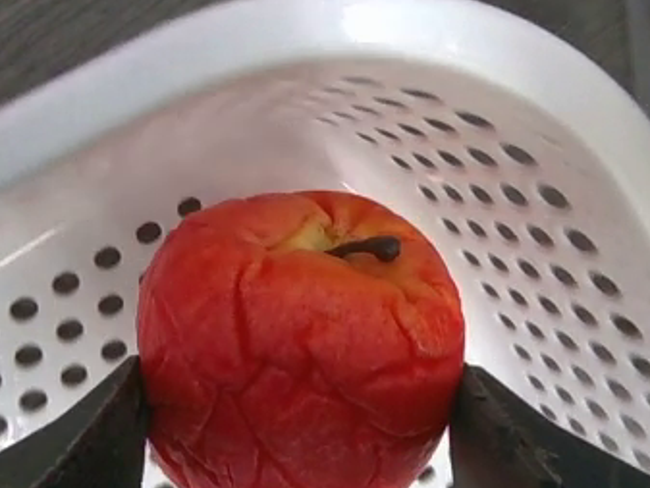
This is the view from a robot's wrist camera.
What's the range from the camera to the point at (238, 12) in cm? 10.5 cm
Can you tell how far the point at (429, 37) is from the camera in cm? 11.3 cm
Depth of the white perforated plastic basket at (344, 33) from the viewer in cm? 10.9 cm
From the camera's viewpoint, is the point at (392, 338) closer in than the point at (110, 487)? no
From the camera, how far is the point at (317, 431) in cm? 12.3 cm
what depth is the point at (290, 284) at
Use cm. 12.2 cm
Could you estimate how far the point at (541, 91) is from the camera in cm? 12.0 cm
Can you estimate how far the point at (317, 431) is from the white perforated plastic basket at (344, 33) in cm? 6.2 cm
